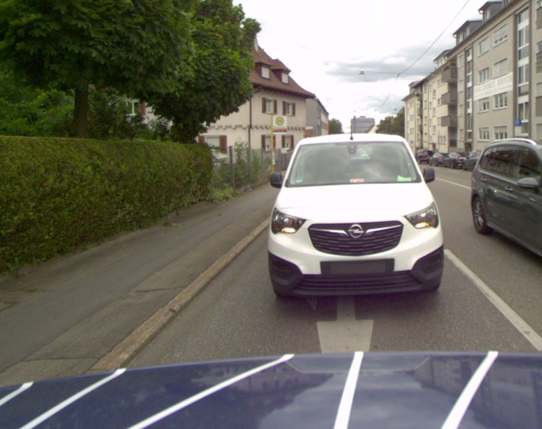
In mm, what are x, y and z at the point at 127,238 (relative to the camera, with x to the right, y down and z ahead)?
(-2314, 345, 7708)

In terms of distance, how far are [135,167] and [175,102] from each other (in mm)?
2636

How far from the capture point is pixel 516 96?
25907 mm

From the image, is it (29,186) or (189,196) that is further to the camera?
(189,196)

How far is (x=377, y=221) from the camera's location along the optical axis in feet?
12.0

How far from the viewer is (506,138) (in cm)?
2875

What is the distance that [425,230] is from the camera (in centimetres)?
359

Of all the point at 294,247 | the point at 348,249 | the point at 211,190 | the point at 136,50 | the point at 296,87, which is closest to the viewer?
the point at 348,249

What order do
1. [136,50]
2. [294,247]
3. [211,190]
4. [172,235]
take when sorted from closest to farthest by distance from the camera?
1. [294,247]
2. [136,50]
3. [172,235]
4. [211,190]

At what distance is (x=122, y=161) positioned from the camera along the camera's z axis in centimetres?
716

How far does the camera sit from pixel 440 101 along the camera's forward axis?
49.1 m

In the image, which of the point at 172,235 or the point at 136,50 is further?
the point at 172,235

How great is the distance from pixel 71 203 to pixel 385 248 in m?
4.37

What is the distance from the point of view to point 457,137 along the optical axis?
146ft

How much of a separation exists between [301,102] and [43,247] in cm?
3234

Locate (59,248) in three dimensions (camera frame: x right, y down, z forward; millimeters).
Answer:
(-2575, 375, 5982)

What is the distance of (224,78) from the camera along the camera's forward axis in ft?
31.5

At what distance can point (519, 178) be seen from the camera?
5.13 metres

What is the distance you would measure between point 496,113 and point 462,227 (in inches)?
1117

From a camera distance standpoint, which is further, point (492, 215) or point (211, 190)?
point (211, 190)

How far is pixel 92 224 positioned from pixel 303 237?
13.1 feet

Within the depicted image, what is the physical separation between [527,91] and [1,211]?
103 feet

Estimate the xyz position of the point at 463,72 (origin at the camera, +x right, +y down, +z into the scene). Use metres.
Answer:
(21.15, -15.32, 38.59)
